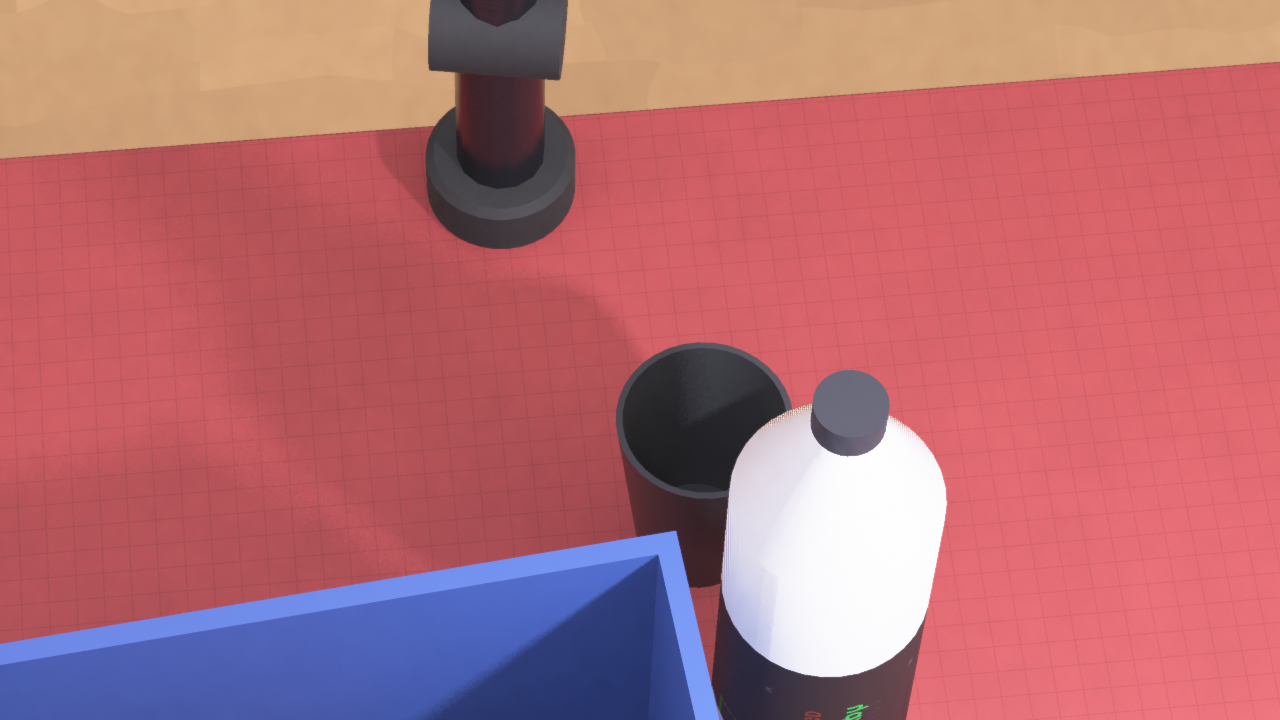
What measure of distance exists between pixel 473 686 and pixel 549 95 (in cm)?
127.2

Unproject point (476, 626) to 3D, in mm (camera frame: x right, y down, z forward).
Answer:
(-67, 109, 1679)

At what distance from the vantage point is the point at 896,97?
6.653 feet

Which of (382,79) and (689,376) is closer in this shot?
(689,376)

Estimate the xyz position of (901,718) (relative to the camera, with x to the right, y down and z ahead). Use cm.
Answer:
(11.5, 15.7, 179.2)

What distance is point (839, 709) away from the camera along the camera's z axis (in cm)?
173.0

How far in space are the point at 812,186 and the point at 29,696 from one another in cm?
52.9

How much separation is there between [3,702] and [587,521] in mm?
351

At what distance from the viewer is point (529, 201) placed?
6.404 ft

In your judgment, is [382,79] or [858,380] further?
[382,79]

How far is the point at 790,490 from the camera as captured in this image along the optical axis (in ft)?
5.307

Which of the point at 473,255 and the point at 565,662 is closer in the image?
the point at 565,662

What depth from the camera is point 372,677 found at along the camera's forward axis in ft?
5.581

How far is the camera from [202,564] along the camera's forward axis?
6.207 feet

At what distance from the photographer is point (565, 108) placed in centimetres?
295.2

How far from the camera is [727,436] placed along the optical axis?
6.159ft

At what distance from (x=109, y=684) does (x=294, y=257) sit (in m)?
0.368

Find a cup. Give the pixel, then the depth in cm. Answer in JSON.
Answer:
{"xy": [692, 443], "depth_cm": 188.7}
